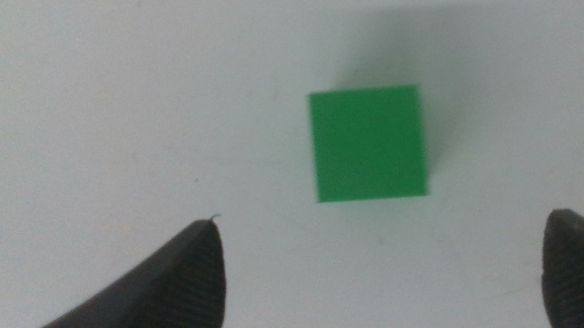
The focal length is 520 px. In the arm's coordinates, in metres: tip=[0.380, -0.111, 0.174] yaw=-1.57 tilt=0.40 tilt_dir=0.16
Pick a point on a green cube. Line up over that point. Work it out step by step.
Green cube: pixel (369, 140)
Spot straight below the gripper: (396, 190)
Error right in the image ≈ -0.011 m
Error up in the image ≈ 0.022 m
Image right, in the arm's axes = (cos(yaw), sin(yaw)) = (cos(-1.57), sin(-1.57)) = (0.001, -1.000)
Image up, in the arm's axes = (-sin(yaw), cos(yaw)) = (1.000, 0.001)
Move = error right * image right + error up * image up = -0.011 * (0.001, -1.000) + 0.022 * (1.000, 0.001) = (0.022, 0.011) m
Target = tip + move = (0.380, -0.111) + (0.022, 0.011) = (0.402, -0.100) m
Length of the move = sqrt(0.022^2 + 0.011^2) = 0.025 m
Lined up to begin with (within 0.02 m)? 0.025 >= 0.02, so no
